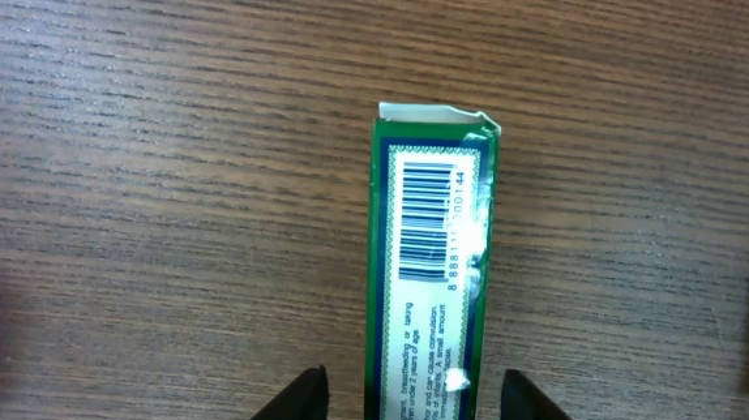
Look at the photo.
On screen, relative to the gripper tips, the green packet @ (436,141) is higher.
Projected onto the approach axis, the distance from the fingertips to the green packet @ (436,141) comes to 6mm.
